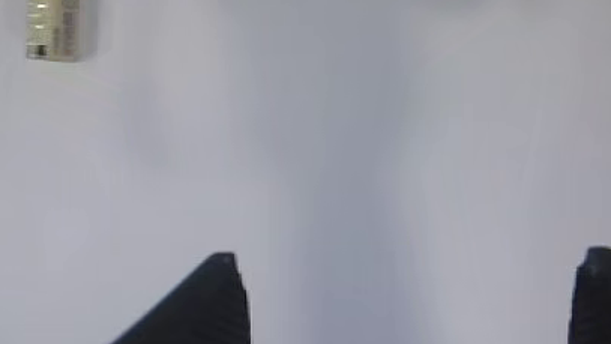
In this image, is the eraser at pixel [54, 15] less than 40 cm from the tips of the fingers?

Yes

